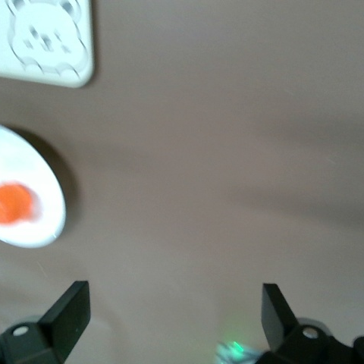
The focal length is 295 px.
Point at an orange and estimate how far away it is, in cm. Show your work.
Pixel: (7, 204)
Endpoints: (4, 183), (12, 223)
Apparent size = sqrt((12 - 4)**2 + (223 - 183)**2) = 41 px
Physical size ~ 6.9 cm
Distance = focal length * physical size / apparent size = 295 * 6.9 / 41 = 49.6 cm
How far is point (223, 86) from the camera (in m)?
0.37
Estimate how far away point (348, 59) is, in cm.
33.2
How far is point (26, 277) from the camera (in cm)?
62.4
